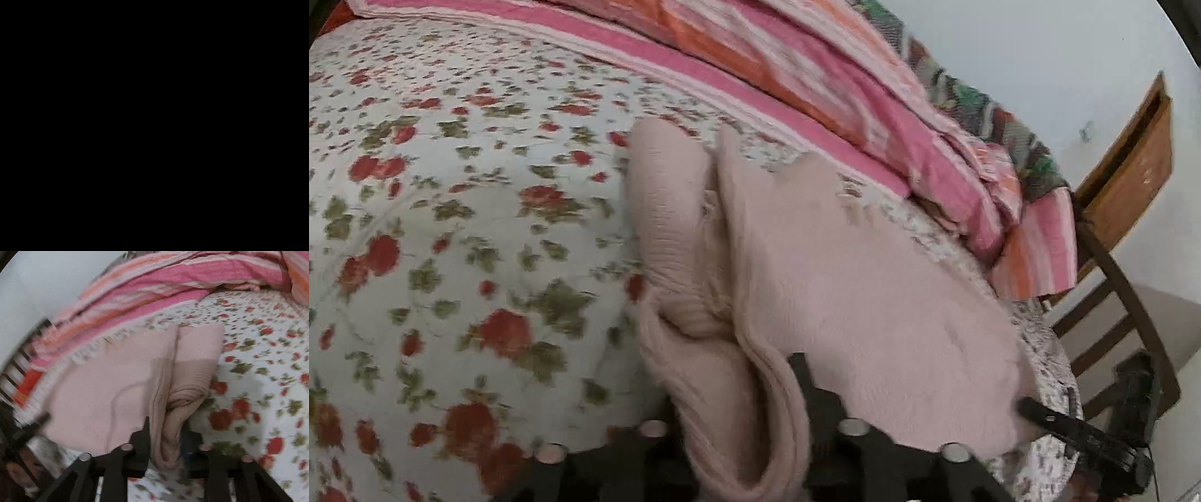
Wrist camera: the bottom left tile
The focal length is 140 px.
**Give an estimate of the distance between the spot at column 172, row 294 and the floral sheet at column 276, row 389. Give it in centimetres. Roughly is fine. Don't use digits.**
Forty-four centimetres

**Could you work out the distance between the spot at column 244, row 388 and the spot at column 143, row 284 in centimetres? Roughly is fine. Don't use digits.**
Forty-four centimetres

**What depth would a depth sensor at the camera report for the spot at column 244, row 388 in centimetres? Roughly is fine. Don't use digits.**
Twelve centimetres

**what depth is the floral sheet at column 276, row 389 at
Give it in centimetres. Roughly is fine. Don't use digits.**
Ten centimetres

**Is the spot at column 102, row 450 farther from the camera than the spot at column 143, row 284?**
Nope

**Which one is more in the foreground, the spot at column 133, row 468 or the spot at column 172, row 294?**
The spot at column 133, row 468

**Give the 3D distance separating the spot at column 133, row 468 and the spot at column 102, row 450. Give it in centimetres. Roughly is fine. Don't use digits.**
Eleven centimetres

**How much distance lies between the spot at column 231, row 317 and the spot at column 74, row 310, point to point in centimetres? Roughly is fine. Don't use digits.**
Sixty-five centimetres

